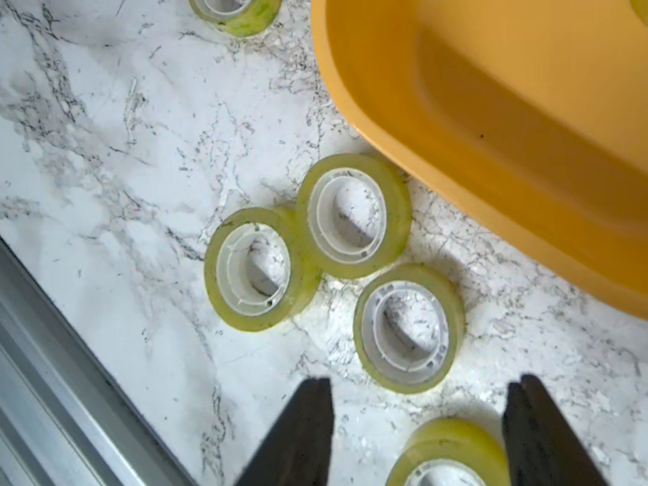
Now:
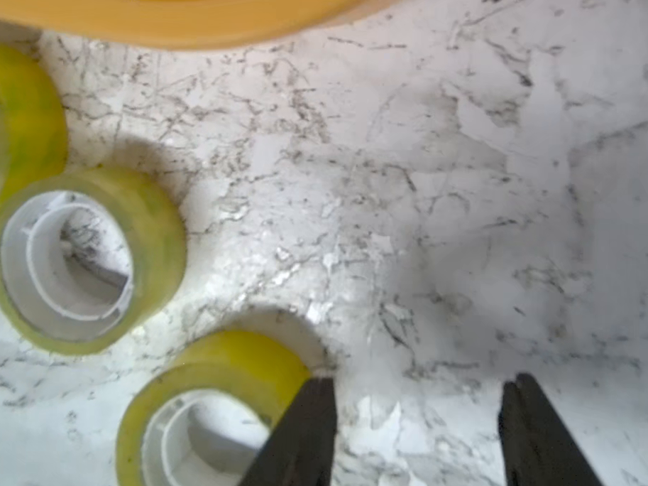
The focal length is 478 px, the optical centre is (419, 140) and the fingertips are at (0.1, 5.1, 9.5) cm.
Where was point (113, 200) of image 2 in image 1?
[443, 300]
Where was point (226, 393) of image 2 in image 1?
[471, 475]
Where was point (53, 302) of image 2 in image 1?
[379, 345]
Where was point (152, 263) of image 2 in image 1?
[452, 351]
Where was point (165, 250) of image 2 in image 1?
[458, 343]
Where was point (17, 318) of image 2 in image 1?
[360, 348]
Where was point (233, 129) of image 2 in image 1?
[520, 278]
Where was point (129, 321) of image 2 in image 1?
[429, 383]
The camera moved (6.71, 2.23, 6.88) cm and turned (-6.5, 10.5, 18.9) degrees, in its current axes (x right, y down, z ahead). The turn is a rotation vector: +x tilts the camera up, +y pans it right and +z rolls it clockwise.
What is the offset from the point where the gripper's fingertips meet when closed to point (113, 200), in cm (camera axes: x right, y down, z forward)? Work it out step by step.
Match in image 1: (443, 300)
Lens distortion: small
With the camera's turn undone = (443, 300) rotated by (6.5, -10.5, -18.9) degrees = (398, 241)
Parallax in x = 398 - 113 = 285 px
Pixels from centre = 398 - 419 = -21 px
Depth = (focal length * move right - pixels from centre * move ahead) / parallax = (478 * 6.71 - (-21) * 6.88) / 285 = (3207.38 - (-144.48)) / 285 = 3351.86 / 285 = 11.8 cm
Right of the camera = (x - centre x) * depth / focal length = (113 - 419) * 11.8 / 478 = -7.6 cm
Down from the camera = (y - centre y) * depth / focal length = (200 - 140) * 11.8 / 478 = 1.5 cm
From the fingertips = (right, down, depth) - fingertips = (-7.6, 1.5, 11.8) - (0.1, 5.1, 9.5) = (-7.7, -3.6, 2.3) cm
Between the fingers? no
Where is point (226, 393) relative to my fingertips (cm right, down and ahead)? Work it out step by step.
Match in image 1: (471, 475)
Lens distortion: small
With the camera's turn undone = (471, 475) rotated by (6.5, -10.5, -18.9) degrees = (472, 377)
Parallax in x = 472 - 226 = 246 px
Pixels from centre = 472 - 419 = 53 px
Depth = (focal length * move right - pixels from centre * move ahead) / parallax = (478 * 6.71 - 53 * 6.88) / 246 = (3207.38 - 364.64) / 246 = 2842.74 / 246 = 11.6 cm
Right of the camera ≈ -4.6 cm
Down from the camera ≈ 5.7 cm
From the fingertips = (right, down, depth) - fingertips = (-4.6, 5.7, 11.6) - (0.1, 5.1, 9.5) = (-4.7, 0.6, 2.1) cm
Between the fingers? maybe
